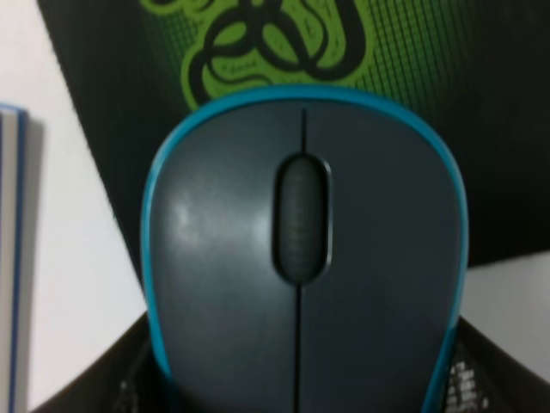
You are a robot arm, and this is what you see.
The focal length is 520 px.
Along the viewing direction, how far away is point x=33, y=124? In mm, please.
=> Somewhere near 278 millimetres.
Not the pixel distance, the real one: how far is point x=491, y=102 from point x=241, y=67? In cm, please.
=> roughly 11.7 centimetres
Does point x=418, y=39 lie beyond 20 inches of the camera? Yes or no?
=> No.
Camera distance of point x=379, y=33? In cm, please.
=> 24.1 centimetres, roughly.
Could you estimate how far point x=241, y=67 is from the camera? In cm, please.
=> It's roughly 25.3 centimetres from the lens.
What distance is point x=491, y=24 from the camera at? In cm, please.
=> The depth is 23.4 centimetres.
